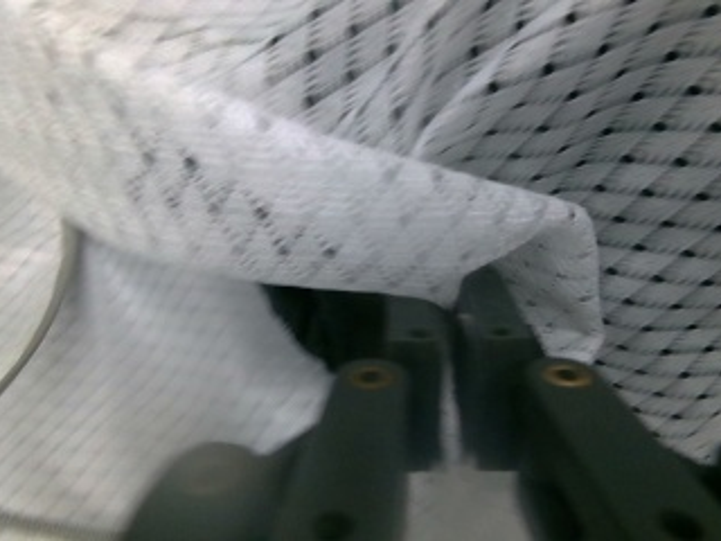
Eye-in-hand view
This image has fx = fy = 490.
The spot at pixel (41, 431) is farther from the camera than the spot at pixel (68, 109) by 7 centimeters.
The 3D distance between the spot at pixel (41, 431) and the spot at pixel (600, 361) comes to 17 centimeters.
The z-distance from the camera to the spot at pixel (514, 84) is 9 centimeters.
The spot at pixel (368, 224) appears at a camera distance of 9 centimeters.
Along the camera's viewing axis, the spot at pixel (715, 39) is 9 centimeters out.
